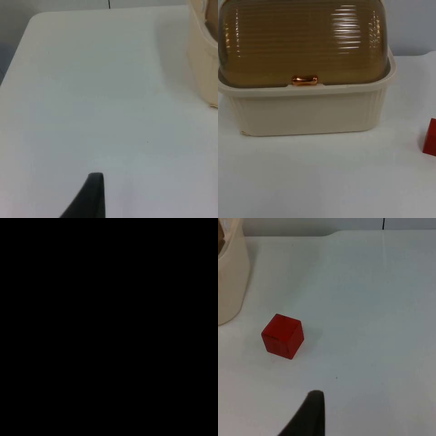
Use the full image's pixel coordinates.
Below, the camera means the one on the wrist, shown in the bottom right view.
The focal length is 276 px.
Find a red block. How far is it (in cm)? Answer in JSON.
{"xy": [283, 335], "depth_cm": 42.3}
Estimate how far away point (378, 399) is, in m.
0.397
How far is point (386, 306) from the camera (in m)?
0.520
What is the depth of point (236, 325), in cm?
50.3
